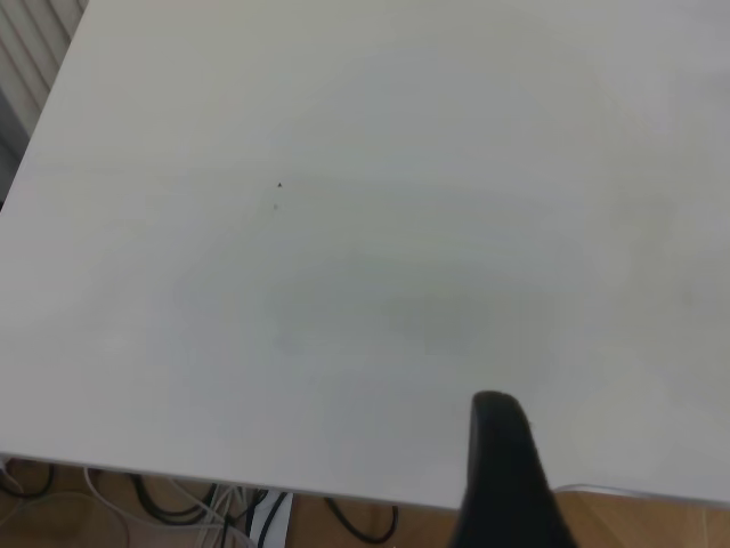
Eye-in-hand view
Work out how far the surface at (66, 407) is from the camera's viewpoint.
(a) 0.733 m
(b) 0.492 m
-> b
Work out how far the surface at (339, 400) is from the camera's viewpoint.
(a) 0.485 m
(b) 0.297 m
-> a
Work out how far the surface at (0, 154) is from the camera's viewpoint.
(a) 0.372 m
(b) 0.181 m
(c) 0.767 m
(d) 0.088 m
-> c
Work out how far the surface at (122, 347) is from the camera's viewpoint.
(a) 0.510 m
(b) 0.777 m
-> a
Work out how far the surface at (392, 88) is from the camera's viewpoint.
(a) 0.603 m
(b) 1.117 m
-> a
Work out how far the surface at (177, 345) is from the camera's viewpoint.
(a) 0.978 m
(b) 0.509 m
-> b
